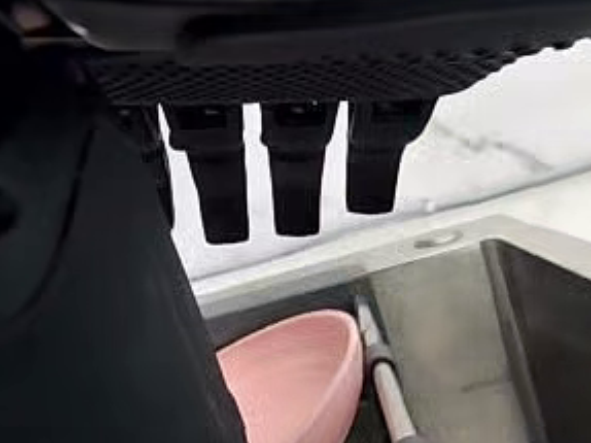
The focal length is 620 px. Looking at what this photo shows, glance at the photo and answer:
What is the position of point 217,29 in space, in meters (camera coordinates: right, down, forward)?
(-0.008, -0.019, 0.061)

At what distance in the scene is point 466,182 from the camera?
487 mm

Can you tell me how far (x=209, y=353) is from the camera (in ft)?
0.265

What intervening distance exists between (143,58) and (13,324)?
1.25 inches

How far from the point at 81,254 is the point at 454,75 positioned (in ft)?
0.180

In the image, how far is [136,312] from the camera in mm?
64

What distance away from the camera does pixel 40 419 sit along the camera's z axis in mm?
57

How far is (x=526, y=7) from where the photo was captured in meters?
0.060

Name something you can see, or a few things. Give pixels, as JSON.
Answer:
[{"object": "plate", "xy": [293, 398]}]

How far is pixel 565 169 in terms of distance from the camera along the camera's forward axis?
0.482 meters

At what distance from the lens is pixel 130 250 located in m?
0.063

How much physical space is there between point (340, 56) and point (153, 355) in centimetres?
4.0

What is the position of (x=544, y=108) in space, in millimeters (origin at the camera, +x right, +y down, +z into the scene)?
(187, -86, 469)

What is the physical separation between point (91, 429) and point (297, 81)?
4.9cm

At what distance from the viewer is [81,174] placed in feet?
0.190
